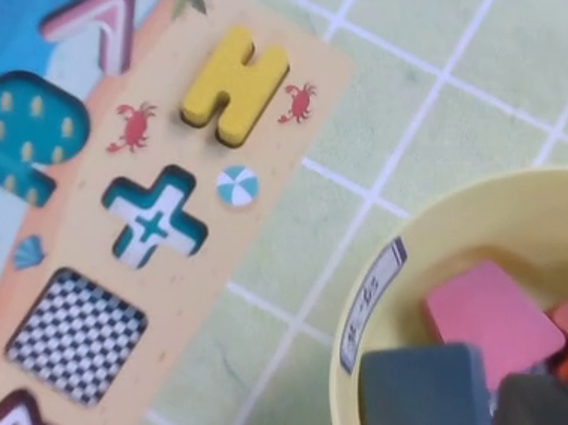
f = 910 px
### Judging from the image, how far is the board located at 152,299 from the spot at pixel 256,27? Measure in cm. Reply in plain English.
From the board located at 152,299 to the spot at pixel 256,27 it is 9.5 centimeters.

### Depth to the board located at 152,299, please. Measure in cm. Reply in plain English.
Along the camera's viewing axis, the board located at 152,299 is 27.1 centimeters out.

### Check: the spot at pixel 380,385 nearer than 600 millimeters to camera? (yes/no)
Yes.

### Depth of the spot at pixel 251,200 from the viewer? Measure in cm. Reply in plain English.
Looking through the camera, the spot at pixel 251,200 is about 28.2 centimeters away.

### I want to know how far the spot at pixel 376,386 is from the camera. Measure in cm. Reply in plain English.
From the lens, the spot at pixel 376,386 is about 24.6 centimeters away.

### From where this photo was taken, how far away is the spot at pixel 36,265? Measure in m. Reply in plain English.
Seen from the camera, the spot at pixel 36,265 lies at a depth of 0.272 meters.

